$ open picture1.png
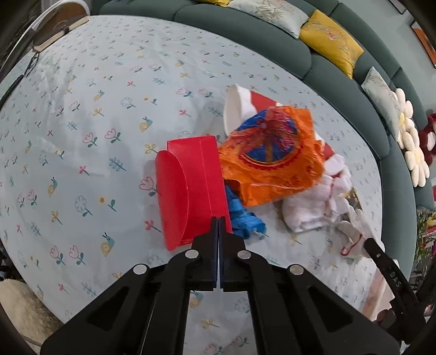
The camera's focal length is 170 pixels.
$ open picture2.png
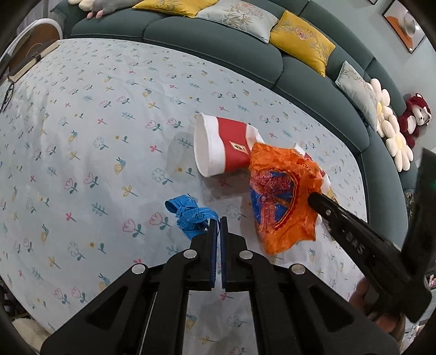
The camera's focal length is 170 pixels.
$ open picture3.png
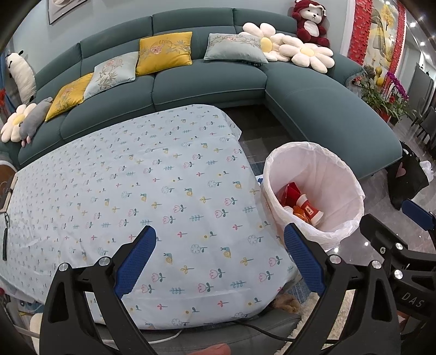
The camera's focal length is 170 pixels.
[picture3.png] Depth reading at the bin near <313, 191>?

17.2 inches

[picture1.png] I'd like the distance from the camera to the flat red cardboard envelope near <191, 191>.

4.7 inches

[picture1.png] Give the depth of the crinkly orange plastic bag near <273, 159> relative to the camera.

6.2 inches

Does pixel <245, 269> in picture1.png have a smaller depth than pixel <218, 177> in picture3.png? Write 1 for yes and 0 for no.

1

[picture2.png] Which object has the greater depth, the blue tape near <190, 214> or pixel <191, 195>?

Pixel <191, 195>

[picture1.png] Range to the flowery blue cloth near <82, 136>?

5.6 inches

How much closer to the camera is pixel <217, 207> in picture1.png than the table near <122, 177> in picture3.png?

8.9 inches

